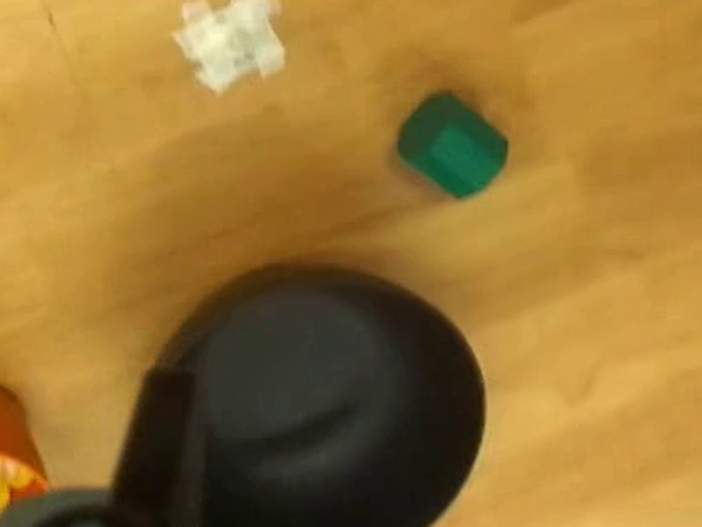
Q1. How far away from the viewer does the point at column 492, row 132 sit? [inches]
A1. The camera is 22.8 in from the point at column 492, row 132.

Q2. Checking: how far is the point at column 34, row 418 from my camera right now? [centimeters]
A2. 60.7 cm from the camera.

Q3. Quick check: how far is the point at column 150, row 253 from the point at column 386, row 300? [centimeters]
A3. Best guess: 11.6 cm.

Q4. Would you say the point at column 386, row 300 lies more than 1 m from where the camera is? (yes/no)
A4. No.

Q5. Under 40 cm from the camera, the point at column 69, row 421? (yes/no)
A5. No.

